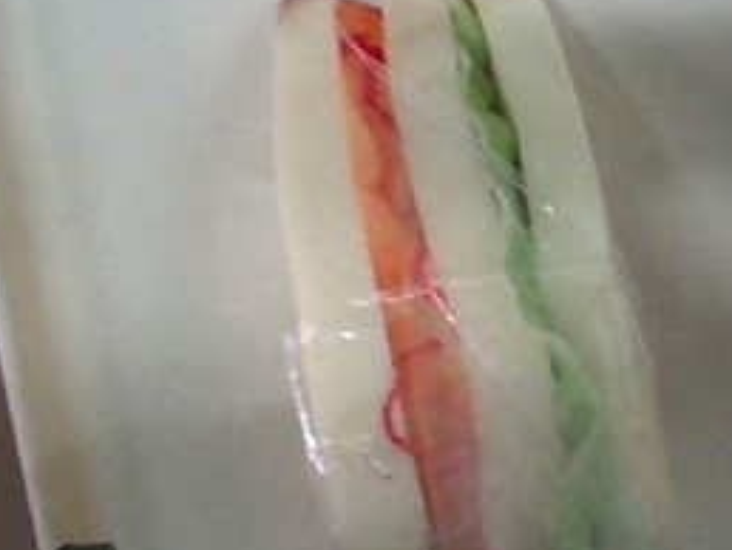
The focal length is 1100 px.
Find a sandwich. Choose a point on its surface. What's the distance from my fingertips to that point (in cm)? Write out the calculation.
Where the fingertips would meet: at (431, 507), depth ~ 16.3 cm
Sandwich: at (478, 395), depth ~ 13.5 cm
Ahead = object depth - fingertip depth = 13.5 - 16.3 = -2.8 cm
Right of the fingertips ~ 0.8 cm
Down from the fingertips ~ -2.3 cm
Distance = sqrt(ahead**2 + right**2 + down**2) = sqrt((-2.8)**2 + 0.8**2 + (-2.3)**2) = 3.7 cm
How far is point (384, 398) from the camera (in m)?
0.14
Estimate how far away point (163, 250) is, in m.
0.21
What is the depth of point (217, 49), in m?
0.20
